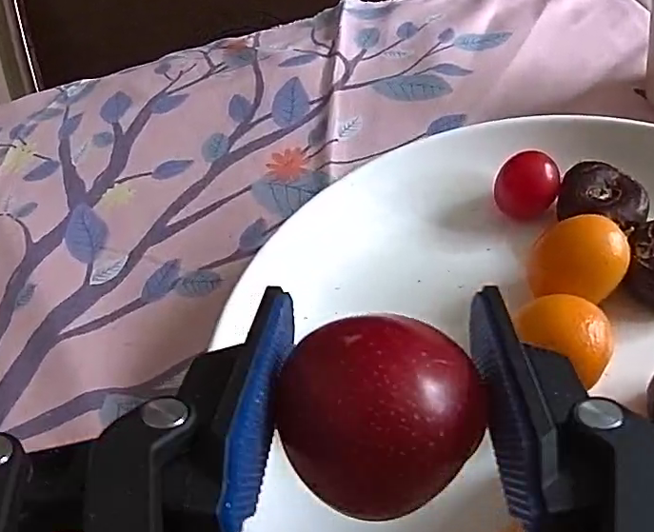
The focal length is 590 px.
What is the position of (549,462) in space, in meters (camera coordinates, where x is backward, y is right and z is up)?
(-0.076, 0.030, -0.029)

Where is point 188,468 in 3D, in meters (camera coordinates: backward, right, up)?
(-0.079, -0.020, -0.029)

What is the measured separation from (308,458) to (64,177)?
0.339 m

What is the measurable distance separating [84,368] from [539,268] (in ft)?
0.656

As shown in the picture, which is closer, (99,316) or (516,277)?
(516,277)

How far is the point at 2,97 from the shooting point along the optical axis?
94.4 centimetres

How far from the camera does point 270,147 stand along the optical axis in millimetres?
348

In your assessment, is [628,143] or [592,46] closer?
[628,143]

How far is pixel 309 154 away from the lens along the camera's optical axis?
1.102 feet

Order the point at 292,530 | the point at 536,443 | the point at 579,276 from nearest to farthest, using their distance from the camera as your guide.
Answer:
1. the point at 536,443
2. the point at 292,530
3. the point at 579,276

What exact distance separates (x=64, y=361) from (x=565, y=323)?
0.709ft

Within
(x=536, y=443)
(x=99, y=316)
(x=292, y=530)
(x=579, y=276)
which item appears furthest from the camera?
(x=99, y=316)

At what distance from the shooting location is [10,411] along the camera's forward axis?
0.791ft

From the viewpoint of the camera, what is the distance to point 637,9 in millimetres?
395

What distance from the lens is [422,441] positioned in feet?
0.301

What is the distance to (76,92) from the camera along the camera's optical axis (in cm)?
45.8

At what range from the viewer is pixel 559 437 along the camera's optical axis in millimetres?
79

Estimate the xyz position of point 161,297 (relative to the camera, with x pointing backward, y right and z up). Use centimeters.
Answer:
(-28.2, -8.1, -1.7)

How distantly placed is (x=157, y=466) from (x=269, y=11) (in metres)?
1.026

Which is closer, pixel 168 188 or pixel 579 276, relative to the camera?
pixel 579 276

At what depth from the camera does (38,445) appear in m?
0.225

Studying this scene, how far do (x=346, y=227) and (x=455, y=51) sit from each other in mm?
204

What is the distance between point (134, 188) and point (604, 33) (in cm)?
35.0
